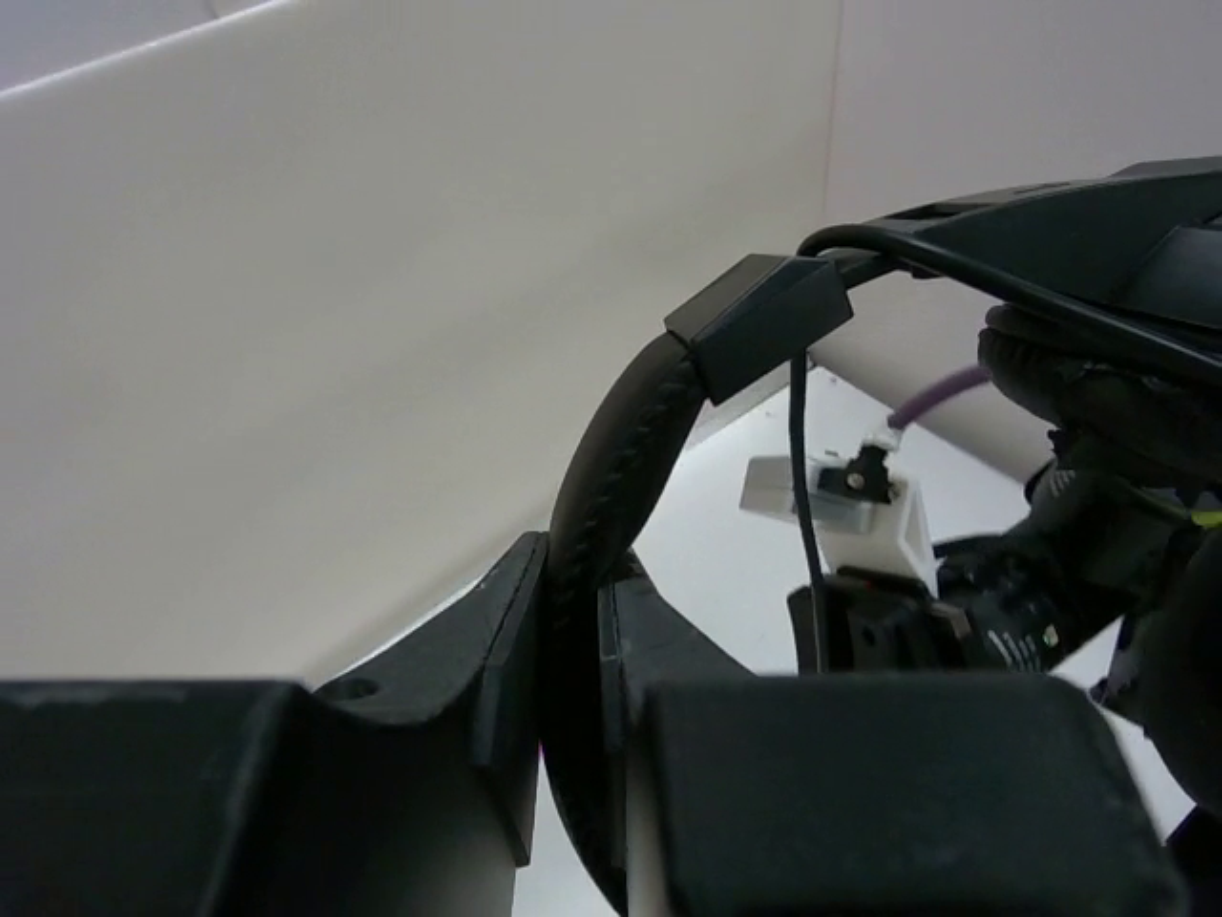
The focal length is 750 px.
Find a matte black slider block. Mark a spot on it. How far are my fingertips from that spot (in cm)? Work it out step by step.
Where the fingertips would meet: pixel (586, 550), depth ~ 14.9 cm
Matte black slider block: pixel (774, 304), depth ~ 11.6 cm
Forward = object depth - fingertip depth = 11.6 - 14.9 = -3.3 cm
Right of the fingertips ~ 3.0 cm
Down from the fingertips ~ -4.2 cm
Distance = sqrt(forward**2 + right**2 + down**2) = sqrt((-3.3)**2 + 3.0**2 + (-4.2)**2) = 6.1 cm
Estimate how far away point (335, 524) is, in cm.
66.1
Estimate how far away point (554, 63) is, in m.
0.559
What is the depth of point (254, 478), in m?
0.587
